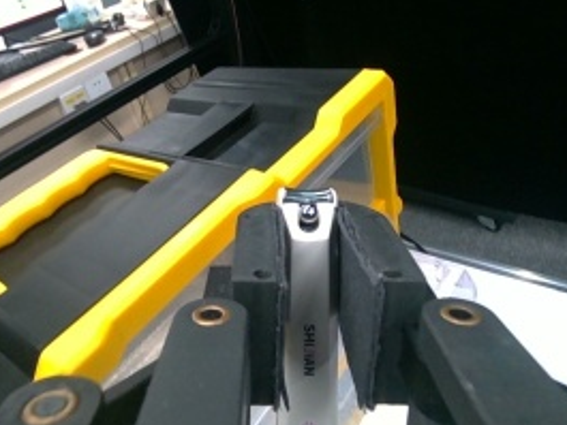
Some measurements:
- Quick one: depth of the surface at (148, 3)?
(1) 79 cm
(2) 153 cm
- 2
- Between the surface at (428, 71) and the surface at (148, 3), what's the distance?
(1) 131 cm
(2) 184 cm
(3) 93 cm
(4) 66 cm
- 3
- Is it the case that the surface at (302, 306) is closer to the camera than the surface at (437, 65)?
(1) No
(2) Yes
- 2
- Which one is more distant from the lens: the surface at (428, 71) or the surface at (259, 154)?
(1) the surface at (259, 154)
(2) the surface at (428, 71)
- 2
- Estimate the camera's range to the surface at (456, 20).
(1) 59 cm
(2) 226 cm
(3) 116 cm
- 3
